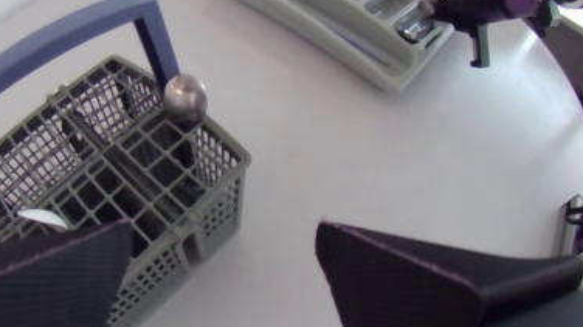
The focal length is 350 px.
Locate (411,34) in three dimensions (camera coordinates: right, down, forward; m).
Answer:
(0.187, -0.187, 0.483)

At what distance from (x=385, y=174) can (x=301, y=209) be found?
4.00 inches

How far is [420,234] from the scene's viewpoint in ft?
1.098

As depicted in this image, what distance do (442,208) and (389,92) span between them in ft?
0.524

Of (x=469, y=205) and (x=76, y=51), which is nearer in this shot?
(x=469, y=205)

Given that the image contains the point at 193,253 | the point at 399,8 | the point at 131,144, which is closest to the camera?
the point at 131,144

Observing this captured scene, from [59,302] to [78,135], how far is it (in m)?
0.182

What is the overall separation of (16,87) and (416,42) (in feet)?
1.861

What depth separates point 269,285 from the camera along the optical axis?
0.289 meters

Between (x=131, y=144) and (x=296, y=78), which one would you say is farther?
(x=296, y=78)

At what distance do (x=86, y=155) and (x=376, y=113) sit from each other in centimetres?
31.7

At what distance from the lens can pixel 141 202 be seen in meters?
0.188

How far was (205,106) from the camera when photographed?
21.5 centimetres

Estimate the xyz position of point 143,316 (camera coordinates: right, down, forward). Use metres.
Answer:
(-0.113, 0.126, 0.245)

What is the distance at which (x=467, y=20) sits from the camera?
38.6 cm

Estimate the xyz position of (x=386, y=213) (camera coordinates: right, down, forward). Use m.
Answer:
(0.097, 0.050, 0.342)

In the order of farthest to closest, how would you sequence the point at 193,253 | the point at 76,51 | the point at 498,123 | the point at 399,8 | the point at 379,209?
the point at 399,8, the point at 498,123, the point at 76,51, the point at 379,209, the point at 193,253

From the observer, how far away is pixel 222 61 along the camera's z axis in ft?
1.372

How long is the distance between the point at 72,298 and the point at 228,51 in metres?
0.407

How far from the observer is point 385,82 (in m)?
0.395

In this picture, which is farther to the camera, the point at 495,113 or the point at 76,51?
the point at 495,113

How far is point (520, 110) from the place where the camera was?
1.512 feet

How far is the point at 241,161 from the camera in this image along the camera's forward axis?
211 millimetres
